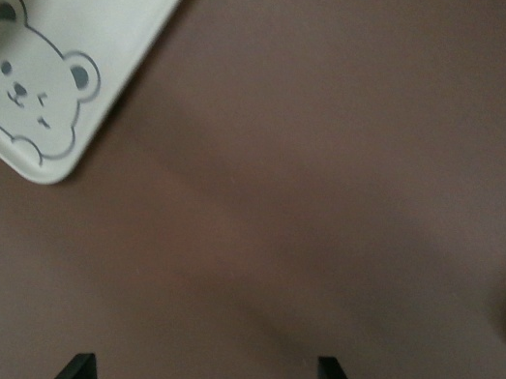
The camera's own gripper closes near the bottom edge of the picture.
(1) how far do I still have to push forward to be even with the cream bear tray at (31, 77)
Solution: 0.147 m
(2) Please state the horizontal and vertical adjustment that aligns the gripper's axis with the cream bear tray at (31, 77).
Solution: 0.147 m left; 0.162 m up
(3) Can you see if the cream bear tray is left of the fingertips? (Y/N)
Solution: Y
